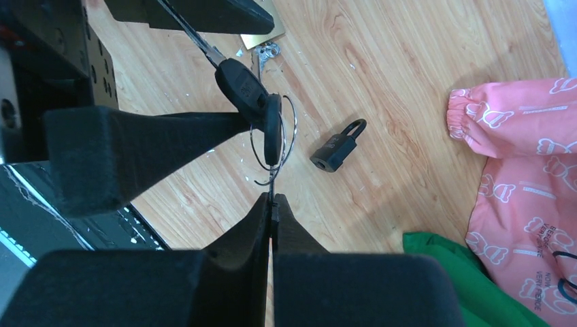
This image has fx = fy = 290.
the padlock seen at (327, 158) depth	37.3 centimeters
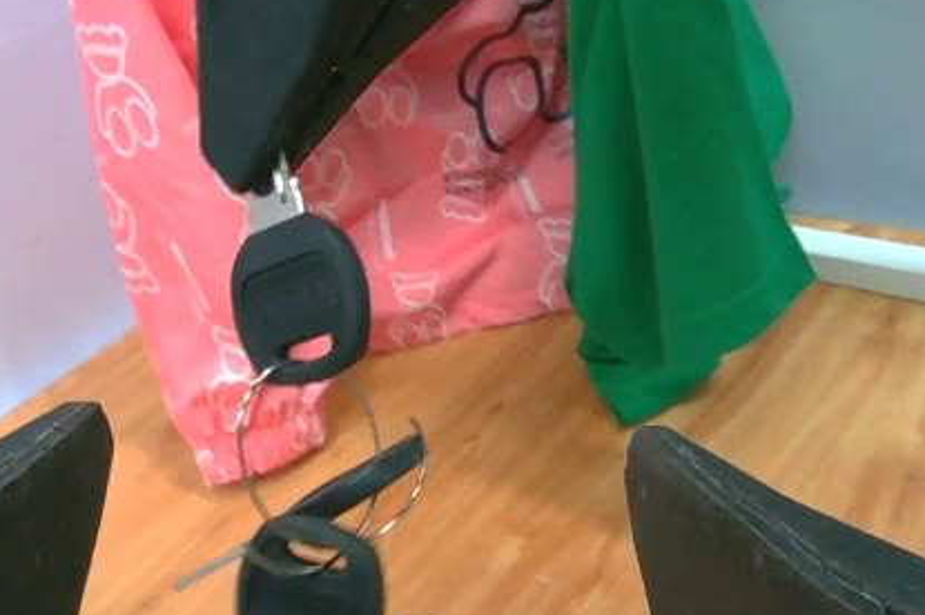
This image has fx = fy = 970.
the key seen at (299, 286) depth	16.0 centimeters
